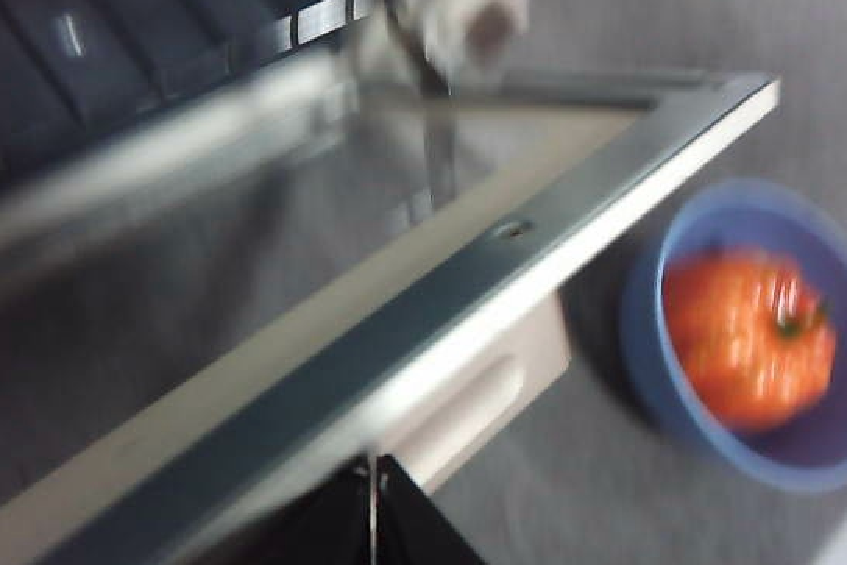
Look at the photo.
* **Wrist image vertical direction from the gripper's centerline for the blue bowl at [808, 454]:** down
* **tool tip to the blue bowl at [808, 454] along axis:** 0.164 m
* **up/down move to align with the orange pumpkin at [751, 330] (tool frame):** down 0.045 m
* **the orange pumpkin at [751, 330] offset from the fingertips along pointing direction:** 0.170 m
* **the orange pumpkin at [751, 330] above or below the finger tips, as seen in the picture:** above
